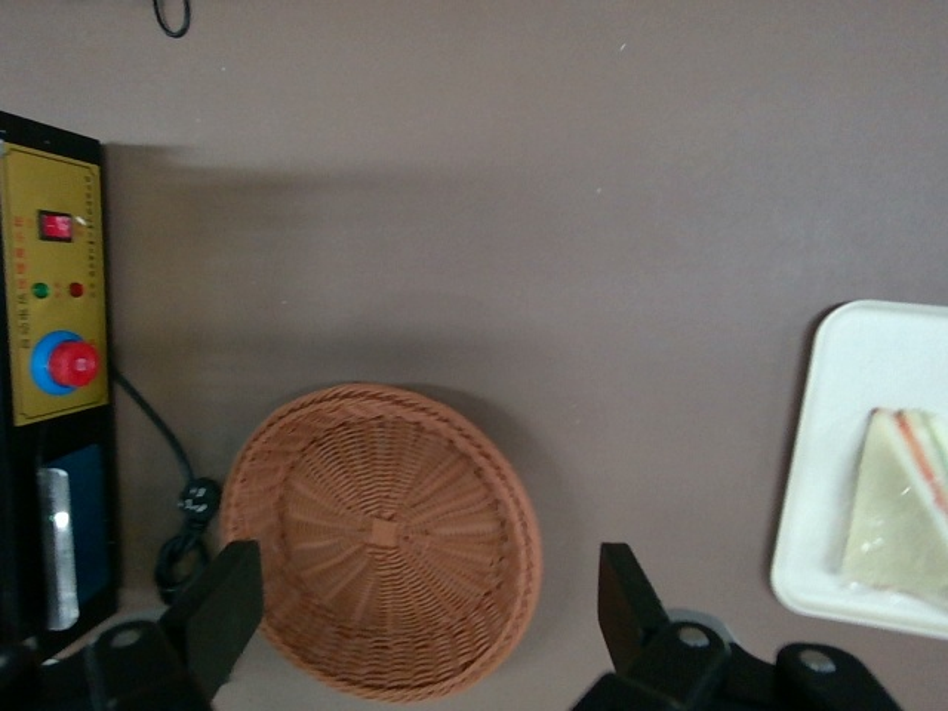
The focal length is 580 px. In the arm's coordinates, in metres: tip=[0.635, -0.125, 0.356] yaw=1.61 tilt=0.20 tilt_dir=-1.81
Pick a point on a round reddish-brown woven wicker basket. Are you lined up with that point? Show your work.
Round reddish-brown woven wicker basket: at (382, 536)
Spot straight below the gripper: (537, 378)
Error right in the picture ~ -0.143 m
Error up in the picture ~ -0.151 m
Picture right, in the arm's axes = (cos(yaw), sin(yaw)) = (cos(1.61), sin(1.61)) = (-0.039, 0.999)
Picture up, in the arm's axes = (-sin(yaw), cos(yaw)) = (-0.999, -0.039)
Move = error right * picture right + error up * picture up = -0.143 * (-0.039, 0.999) + (-0.151) * (-0.999, -0.039) = (0.156, -0.137) m
Goal = tip + move = (0.635, -0.125) + (0.156, -0.137) = (0.791, -0.262) m
Distance to move = sqrt(0.156**2 + (-0.137)**2) = 0.208 m
Lined up (within 0.02 m)? 0.208 >= 0.02, so no
